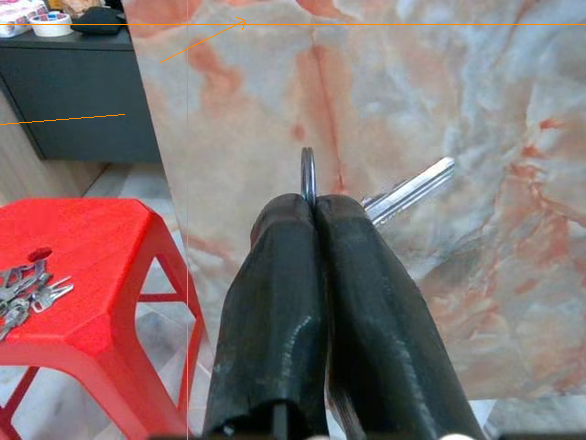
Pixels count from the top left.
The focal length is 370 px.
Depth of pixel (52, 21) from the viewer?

Approx. 36.7in

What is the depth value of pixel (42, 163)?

Approx. 44.4in

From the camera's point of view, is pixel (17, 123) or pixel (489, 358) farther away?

Pixel (17, 123)

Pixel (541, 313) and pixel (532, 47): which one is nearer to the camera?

Pixel (532, 47)

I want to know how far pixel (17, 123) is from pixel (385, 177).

Approx. 44.4in

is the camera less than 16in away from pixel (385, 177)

Yes

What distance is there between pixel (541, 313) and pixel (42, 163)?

Approx. 50.9in

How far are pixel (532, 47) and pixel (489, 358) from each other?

Approx. 15.1in

